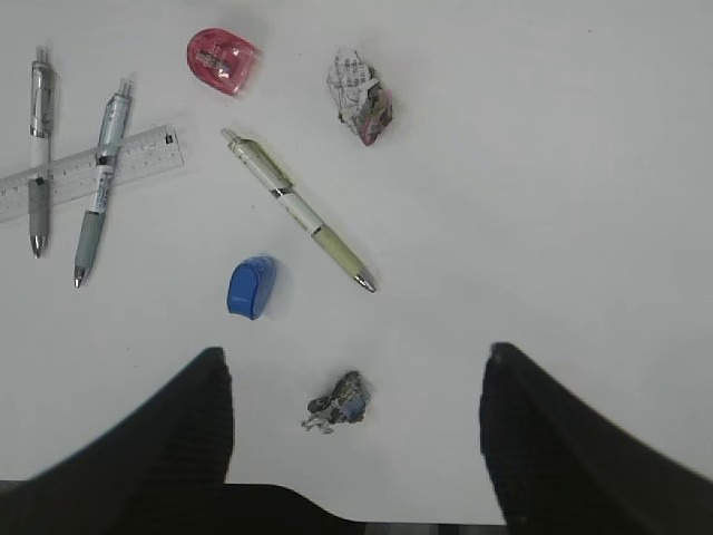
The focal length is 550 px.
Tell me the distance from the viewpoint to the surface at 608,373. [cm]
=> 34.0
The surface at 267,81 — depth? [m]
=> 0.370
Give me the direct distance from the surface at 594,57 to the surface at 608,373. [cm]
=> 19.4
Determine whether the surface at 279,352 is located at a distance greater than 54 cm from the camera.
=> no
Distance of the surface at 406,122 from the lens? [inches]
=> 14.0
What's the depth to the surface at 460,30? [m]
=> 0.348
